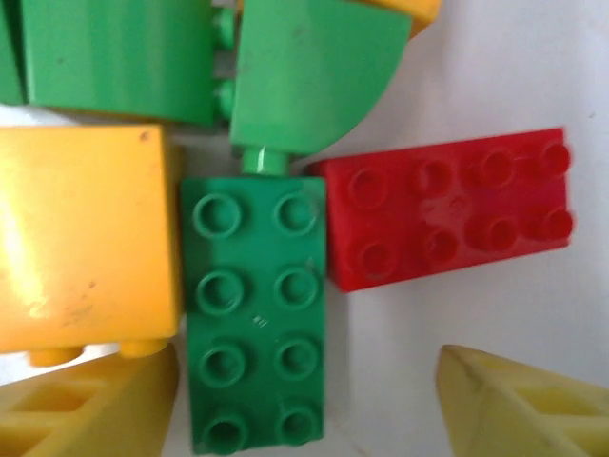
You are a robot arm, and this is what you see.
The red rectangular plastic brick near (428, 209) has a width of 30 millimetres.
The camera is separated from the yellow brick near (89, 273) by 64 millimetres.
The depth at the red rectangular plastic brick near (428, 209) is 89 millimetres.
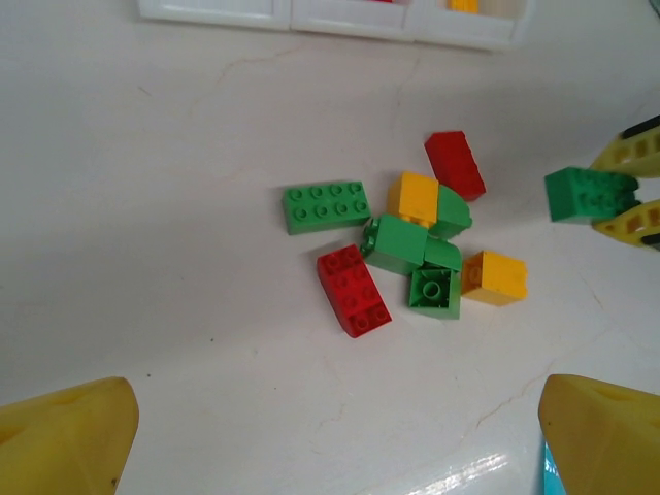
The yellow brick near (414, 193) has a width of 41 millimetres.
The camera is separated from the green brick near (337, 205) by 307 millimetres.
The depth at the yellow brick near (414, 193) is 317 millimetres.
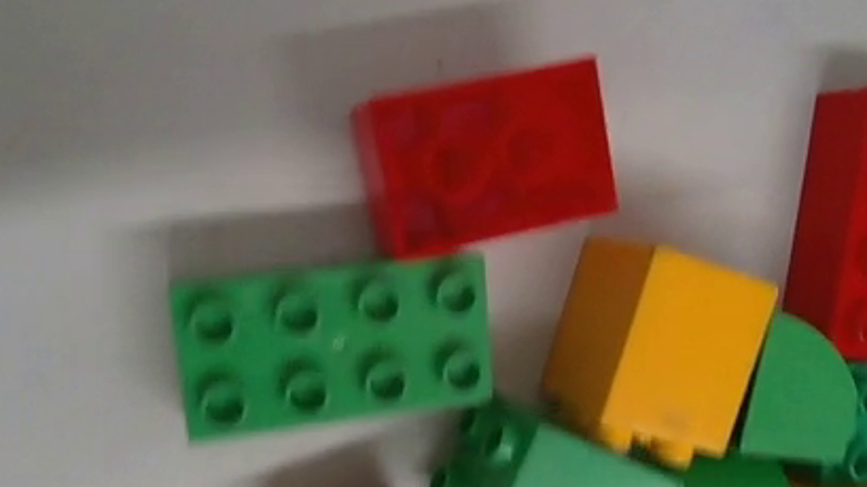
The camera is separated from the green brick near (350, 339) by 165 millimetres.
The depth at the yellow brick near (660, 329) is 170 millimetres.
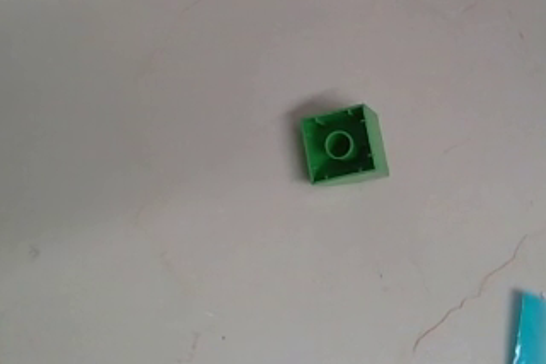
The camera is separated from the green lego near (342, 142) by 313 millimetres.
